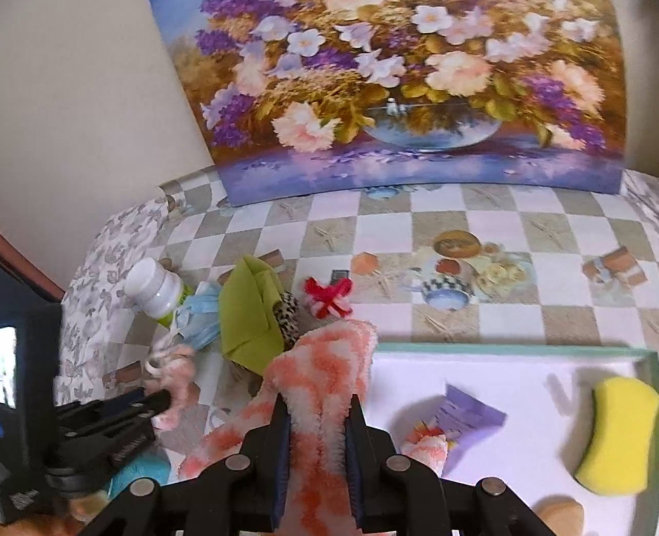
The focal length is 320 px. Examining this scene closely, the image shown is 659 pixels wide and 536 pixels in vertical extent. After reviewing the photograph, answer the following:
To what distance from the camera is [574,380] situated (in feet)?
0.660

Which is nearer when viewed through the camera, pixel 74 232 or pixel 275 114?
pixel 275 114

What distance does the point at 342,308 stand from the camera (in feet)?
0.982

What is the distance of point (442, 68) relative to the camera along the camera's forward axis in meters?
0.290

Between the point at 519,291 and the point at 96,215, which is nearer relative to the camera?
the point at 519,291

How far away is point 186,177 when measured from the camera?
51.0 cm

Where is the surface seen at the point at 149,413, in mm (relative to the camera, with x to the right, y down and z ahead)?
(-118, 91, 165)

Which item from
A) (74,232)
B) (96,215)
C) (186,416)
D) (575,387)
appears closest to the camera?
(575,387)

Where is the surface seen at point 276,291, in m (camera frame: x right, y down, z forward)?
(-0.048, 0.021, 0.282)

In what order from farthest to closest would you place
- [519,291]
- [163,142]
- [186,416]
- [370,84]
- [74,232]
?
[74,232] → [163,142] → [370,84] → [186,416] → [519,291]

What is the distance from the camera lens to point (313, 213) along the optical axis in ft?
1.346

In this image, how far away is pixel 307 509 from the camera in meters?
0.080

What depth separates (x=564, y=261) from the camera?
269 millimetres

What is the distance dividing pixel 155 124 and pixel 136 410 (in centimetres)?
52.2

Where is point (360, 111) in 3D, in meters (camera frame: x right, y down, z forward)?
(0.038, -0.191, 0.348)

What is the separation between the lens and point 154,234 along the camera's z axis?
20.68 inches

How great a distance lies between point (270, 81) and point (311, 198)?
6.78 inches

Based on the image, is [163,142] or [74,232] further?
[74,232]

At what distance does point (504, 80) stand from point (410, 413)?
0.368 metres

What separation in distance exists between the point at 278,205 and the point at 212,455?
14.67 inches

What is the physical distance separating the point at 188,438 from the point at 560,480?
36.1cm

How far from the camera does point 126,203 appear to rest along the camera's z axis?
0.649 m

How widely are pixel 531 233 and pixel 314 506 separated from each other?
34.0 cm
